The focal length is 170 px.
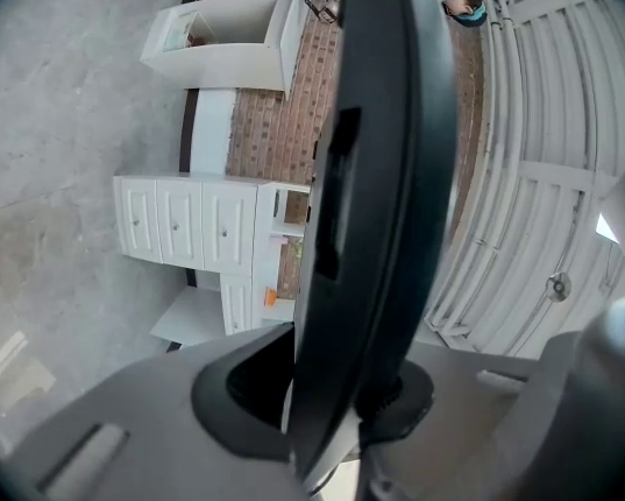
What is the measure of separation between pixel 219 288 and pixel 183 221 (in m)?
0.967

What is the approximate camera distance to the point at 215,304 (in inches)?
50.58

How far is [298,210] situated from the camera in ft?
4.292

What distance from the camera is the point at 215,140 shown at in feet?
3.286

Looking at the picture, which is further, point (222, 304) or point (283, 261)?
point (283, 261)

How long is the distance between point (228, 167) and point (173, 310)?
1139 millimetres

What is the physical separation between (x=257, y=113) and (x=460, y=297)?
2410 millimetres

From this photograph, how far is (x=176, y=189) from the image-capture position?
56.4 centimetres

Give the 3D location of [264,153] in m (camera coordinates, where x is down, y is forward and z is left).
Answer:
(-0.680, 1.104, 0.337)

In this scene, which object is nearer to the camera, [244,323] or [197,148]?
[244,323]

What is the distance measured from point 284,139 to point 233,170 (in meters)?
0.428

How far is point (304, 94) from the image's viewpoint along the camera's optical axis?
96.2 centimetres

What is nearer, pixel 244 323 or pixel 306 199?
pixel 244 323

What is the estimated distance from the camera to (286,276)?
155.3cm

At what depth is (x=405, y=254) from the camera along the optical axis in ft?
0.131

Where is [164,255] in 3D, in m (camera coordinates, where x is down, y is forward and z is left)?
(0.032, 0.663, 0.672)

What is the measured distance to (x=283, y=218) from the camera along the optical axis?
1229mm

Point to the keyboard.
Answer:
[376, 180]
